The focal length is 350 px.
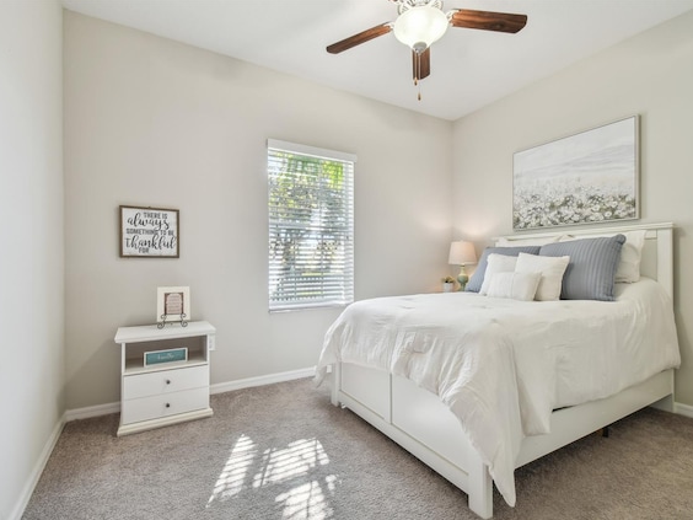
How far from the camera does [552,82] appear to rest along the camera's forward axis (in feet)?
10.0

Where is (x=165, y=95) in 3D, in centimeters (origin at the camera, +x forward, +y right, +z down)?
(261, -133, -121)

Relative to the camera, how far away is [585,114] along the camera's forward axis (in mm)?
2834

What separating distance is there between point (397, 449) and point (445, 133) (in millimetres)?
3467

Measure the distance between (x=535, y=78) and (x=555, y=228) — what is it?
1384mm

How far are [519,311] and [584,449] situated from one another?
0.87 metres

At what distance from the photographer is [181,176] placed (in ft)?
8.71

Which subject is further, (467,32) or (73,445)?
(467,32)

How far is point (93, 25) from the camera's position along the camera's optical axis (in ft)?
7.88

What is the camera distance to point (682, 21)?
2.30m

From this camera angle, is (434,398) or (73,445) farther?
(73,445)

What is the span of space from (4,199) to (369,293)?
8.85 feet

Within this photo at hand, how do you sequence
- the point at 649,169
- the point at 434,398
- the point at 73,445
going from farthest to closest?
the point at 649,169
the point at 73,445
the point at 434,398

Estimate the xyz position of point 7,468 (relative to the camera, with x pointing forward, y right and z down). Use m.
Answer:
(1.35, -1.27, 0.79)

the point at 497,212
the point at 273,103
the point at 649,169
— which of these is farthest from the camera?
the point at 497,212

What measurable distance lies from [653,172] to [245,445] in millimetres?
3270

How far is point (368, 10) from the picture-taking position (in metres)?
2.28

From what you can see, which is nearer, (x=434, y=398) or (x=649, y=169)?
(x=434, y=398)

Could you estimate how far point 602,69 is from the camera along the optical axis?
272 centimetres

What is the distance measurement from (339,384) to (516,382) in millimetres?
1343

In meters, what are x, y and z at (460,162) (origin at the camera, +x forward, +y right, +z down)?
(4.03, 1.34, -1.13)

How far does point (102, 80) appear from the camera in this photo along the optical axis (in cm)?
242

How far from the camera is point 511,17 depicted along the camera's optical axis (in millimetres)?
1759
